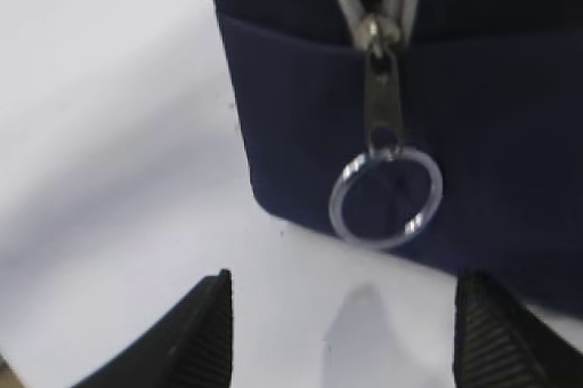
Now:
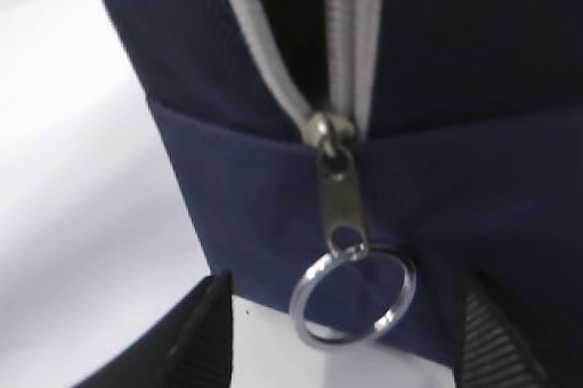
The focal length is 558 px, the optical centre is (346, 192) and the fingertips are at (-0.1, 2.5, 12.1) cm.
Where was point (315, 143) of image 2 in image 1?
[365, 44]
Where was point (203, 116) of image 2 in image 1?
[266, 24]
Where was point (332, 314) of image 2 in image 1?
[363, 220]
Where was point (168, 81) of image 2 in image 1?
out of view
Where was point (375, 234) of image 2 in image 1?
[409, 138]
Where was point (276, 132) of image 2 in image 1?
[330, 37]
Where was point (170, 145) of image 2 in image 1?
[231, 54]
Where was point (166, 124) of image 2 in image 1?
[230, 33]
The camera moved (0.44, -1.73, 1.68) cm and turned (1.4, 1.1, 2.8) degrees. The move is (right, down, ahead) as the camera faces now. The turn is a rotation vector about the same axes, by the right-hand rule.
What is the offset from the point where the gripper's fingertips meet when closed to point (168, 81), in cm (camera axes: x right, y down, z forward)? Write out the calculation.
Match in image 1: out of view, so can't triangulate
Estimated depth ~ 10.9 cm
Right of the camera = (x - centre x) * depth / focal length = (168 - 346) * 10.9 / 558 = -3.5 cm
Down from the camera = (y - centre y) * depth / focal length = (81 - 192) * 10.9 / 558 = -2.2 cm
From the fingertips = (right, down, depth) - fingertips = (-3.5, -2.2, 10.9) - (-0.1, 2.5, 12.1) = (-3.4, -4.7, -1.2) cm
Would the fingertips close on that exact spot? no
